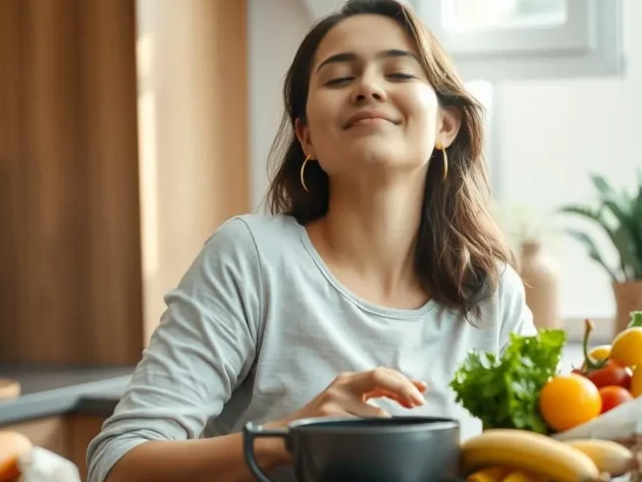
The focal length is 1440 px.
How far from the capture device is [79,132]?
3.18 meters

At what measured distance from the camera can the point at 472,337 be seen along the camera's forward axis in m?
1.87

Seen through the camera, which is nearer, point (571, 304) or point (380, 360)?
point (380, 360)

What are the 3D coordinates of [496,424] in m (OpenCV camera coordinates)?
(0.16, 0.17, 1.33)

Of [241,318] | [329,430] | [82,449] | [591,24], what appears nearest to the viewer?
[329,430]

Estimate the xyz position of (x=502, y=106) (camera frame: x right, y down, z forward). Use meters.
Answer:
(0.46, -0.34, 3.59)

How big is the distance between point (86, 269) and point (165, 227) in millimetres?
196

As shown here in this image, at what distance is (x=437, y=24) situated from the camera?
3574mm

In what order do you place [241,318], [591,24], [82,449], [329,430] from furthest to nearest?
[591,24]
[82,449]
[241,318]
[329,430]

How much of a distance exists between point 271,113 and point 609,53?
0.82 metres

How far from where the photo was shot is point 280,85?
345cm

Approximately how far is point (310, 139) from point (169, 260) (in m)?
1.31

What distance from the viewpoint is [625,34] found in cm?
344

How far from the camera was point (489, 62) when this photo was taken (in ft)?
11.5

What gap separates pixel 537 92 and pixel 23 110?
4.09 feet

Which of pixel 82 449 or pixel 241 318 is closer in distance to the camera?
pixel 241 318

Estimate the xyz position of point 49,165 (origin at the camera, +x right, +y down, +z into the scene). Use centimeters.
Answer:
(-60, -17, 322)

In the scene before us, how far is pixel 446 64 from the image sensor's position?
193 centimetres

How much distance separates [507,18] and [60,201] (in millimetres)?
1177

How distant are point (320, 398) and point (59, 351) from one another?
187 cm

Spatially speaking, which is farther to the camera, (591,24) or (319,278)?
(591,24)

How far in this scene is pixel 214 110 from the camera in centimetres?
338

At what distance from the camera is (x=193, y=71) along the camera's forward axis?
329cm
